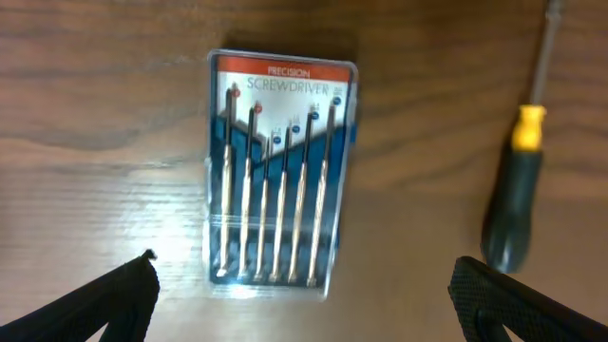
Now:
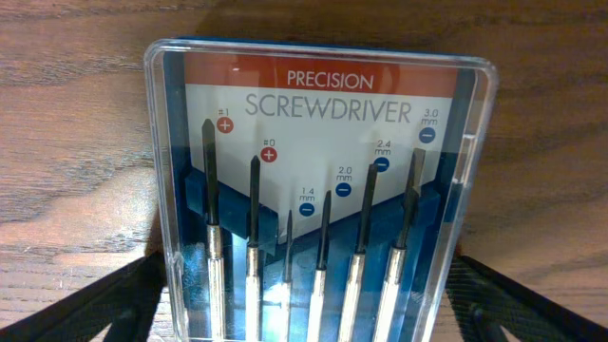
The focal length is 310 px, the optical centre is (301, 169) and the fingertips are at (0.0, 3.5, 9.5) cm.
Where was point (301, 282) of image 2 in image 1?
[274, 180]
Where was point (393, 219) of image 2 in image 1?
[321, 144]
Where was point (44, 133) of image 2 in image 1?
[139, 97]
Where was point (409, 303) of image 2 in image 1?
[333, 194]
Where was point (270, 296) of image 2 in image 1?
[256, 188]
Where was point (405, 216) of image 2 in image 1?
[327, 141]
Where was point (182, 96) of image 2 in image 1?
[216, 77]
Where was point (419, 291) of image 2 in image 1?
[335, 185]
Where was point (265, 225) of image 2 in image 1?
[255, 147]
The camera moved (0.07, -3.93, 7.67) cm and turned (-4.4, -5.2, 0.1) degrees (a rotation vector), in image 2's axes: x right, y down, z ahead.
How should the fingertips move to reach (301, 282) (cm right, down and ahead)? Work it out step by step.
In image 1: (274, 180)
Lens distortion: small
Without the rotation = (274, 180) rotated by (4.4, 5.2, -0.1) degrees = (302, 156)
Disparity in y = 156 − 282 = -126 px
Pixels from centre = 156 − 169 = -13 px
Depth = (focal length × move down − pixels from centre × move ahead) ÷ disparity = (310 × (-3.93) − (-13) × 7.67) ÷ (-126) = (-1218.3 − (-99.71)) ÷ (-126) = -1118.59 ÷ (-126) = 8.9 cm
Right of the camera = (x − centre x) × depth ÷ focal length = (301 − 301) × 8.9 ÷ 310 = 0.0 cm
Down from the camera = (y − centre y) × depth ÷ focal length = (282 − 169) × 8.9 ÷ 310 = 3.2 cm
From the fingertips = (right, down, depth) − fingertips = (0.0, 3.2, 8.9) − (0.0, 3.5, 9.5) = (0.0, -0.3, -0.6) cm
Would the fingertips close on that exact spot? yes
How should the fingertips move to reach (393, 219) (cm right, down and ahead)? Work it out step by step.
In image 1: (321, 144)
Lens distortion: small
Without the rotation = (321, 144) rotated by (4.4, 5.2, -0.1) degrees = (350, 119)
Disparity in y = 119 − 219 = -100 px
Pixels from centre = 119 − 169 = -50 px
Depth = (focal length × move down − pixels from centre × move ahead) ÷ disparity = (310 × (-3.93) − (-50) × 7.67) ÷ (-100) = (-1218.3 − (-383.5)) ÷ (-100) = -834.8 ÷ (-100) = 8.3 cm
Right of the camera = (x − centre x) × depth ÷ focal length = (393 − 301) × 8.3 ÷ 310 = 2.5 cm
Down from the camera = (y − centre y) × depth ÷ focal length = (219 − 169) × 8.3 ÷ 310 = 1.3 cm
From the fingertips = (right, down, depth) − fingertips = (2.5, 1.3, 8.3) − (0.0, 3.5, 9.5) = (2.5, -2.2, -1.2) cm
Would the fingertips close on that exact spot? no
